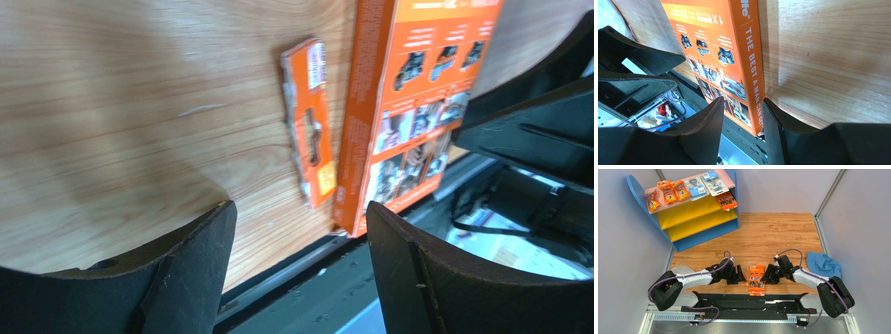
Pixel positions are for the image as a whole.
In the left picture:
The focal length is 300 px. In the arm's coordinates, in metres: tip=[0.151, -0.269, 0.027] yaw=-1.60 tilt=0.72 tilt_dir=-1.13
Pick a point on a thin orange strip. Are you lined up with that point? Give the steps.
Thin orange strip: pixel (310, 126)
Where the gripper would land if lowered straight down: (273, 186)
Error right in the picture ~ 0.024 m
Error up in the picture ~ 0.030 m
Picture right, in the arm's axes = (cos(yaw), sin(yaw)) = (cos(-1.60), sin(-1.60)) = (-0.029, -1.000)
Picture up, in the arm's axes = (-sin(yaw), cos(yaw)) = (1.000, -0.029)
Move = error right * picture right + error up * picture up = 0.024 * (-0.029, -1.000) + 0.030 * (1.000, -0.029) = (0.029, -0.025) m
Goal = tip + move = (0.151, -0.269) + (0.029, -0.025) = (0.180, -0.294) m
Length of the move = sqrt(0.029**2 + (-0.025)**2) = 0.038 m
Lined up (within 0.02 m)? 0.038 >= 0.02, so no
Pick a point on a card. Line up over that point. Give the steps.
Card: pixel (411, 104)
Where the gripper would land if lowered straight down: (273, 186)
Error right in the picture ~ 0.076 m
Error up in the picture ~ 0.037 m
Picture right, in the arm's axes = (cos(yaw), sin(yaw)) = (cos(-1.60), sin(-1.60)) = (-0.029, -1.000)
Picture up, in the arm's axes = (-sin(yaw), cos(yaw)) = (1.000, -0.029)
Move = error right * picture right + error up * picture up = 0.076 * (-0.029, -1.000) + 0.037 * (1.000, -0.029) = (0.035, -0.077) m
Goal = tip + move = (0.151, -0.269) + (0.035, -0.077) = (0.186, -0.346) m
Length of the move = sqrt(0.035**2 + (-0.077)**2) = 0.085 m
Lined up already (within 0.02 m)? 0.085 >= 0.02, so no
